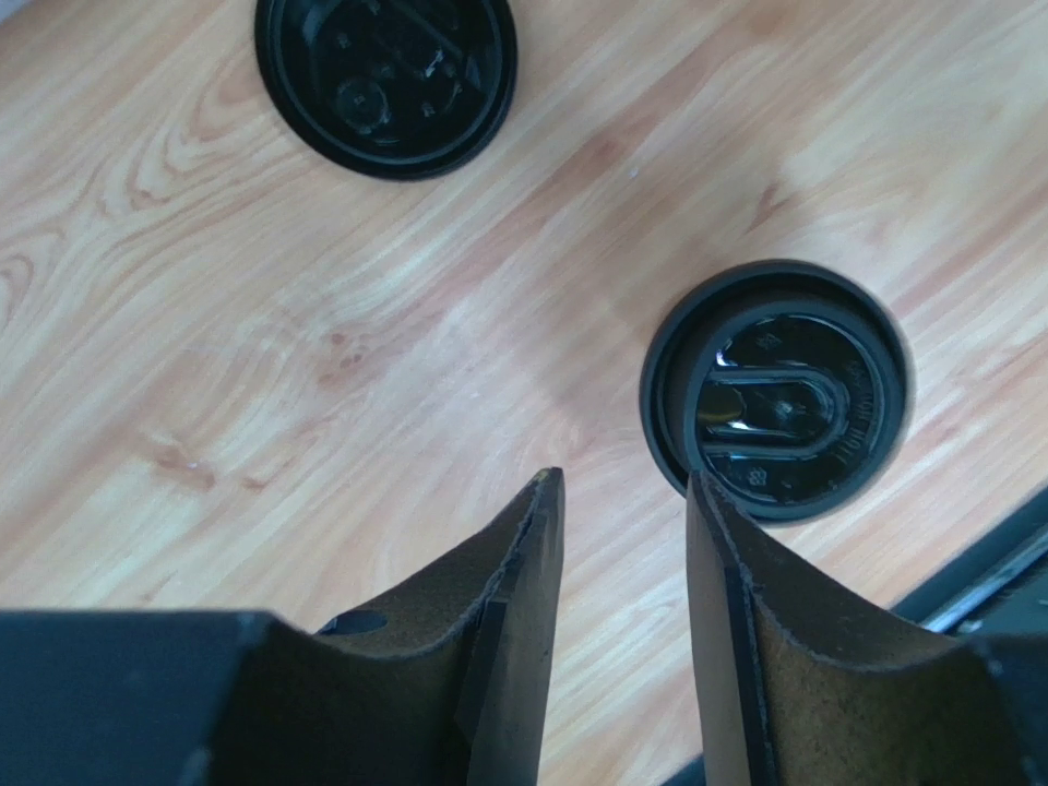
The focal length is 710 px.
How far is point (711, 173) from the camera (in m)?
0.306
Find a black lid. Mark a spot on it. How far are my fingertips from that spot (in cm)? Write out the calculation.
Where the fingertips would meet: at (625, 490), depth ≈ 14.9 cm
Black lid: at (388, 72), depth ≈ 26.5 cm
Forward = object depth - fingertip depth = 26.5 - 14.9 = 11.6 cm
Right of the fingertips ≈ -9.0 cm
Down from the fingertips ≈ -14.2 cm
Distance = √(forward² + right² + down²) = √(11.6² + (-9.0)² + (-14.2)²) = 20.4 cm
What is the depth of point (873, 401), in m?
0.219
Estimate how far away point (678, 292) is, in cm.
31.7
